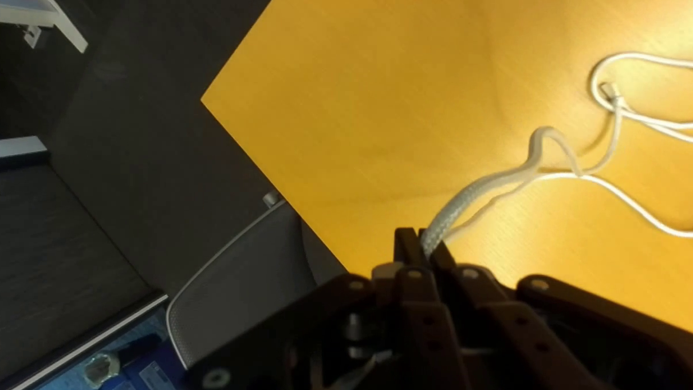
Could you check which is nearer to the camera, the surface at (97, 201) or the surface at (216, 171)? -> The surface at (216, 171)
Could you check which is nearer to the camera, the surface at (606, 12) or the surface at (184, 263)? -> The surface at (606, 12)
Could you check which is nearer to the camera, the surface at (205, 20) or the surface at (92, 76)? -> The surface at (205, 20)
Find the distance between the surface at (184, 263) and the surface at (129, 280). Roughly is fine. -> 0.3 m
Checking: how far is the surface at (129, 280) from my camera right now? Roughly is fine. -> 2.0 m
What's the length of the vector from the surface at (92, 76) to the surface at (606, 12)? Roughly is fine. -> 2.0 m
